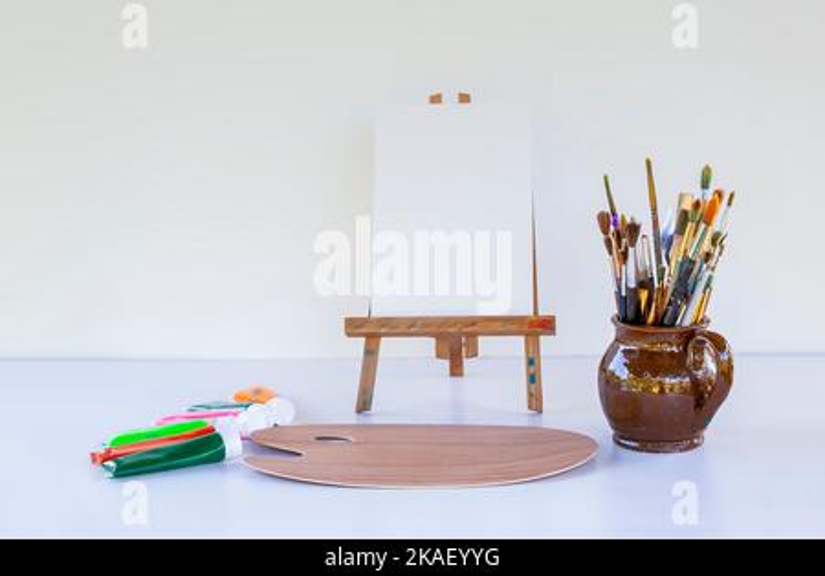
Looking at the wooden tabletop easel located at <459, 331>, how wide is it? Roughly 0.19 metres.
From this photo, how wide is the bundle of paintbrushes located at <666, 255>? Probably around 0.11 metres.
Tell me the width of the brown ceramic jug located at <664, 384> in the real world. roughly 0.12 metres
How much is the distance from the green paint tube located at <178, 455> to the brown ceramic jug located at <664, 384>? It's about 0.42 metres.
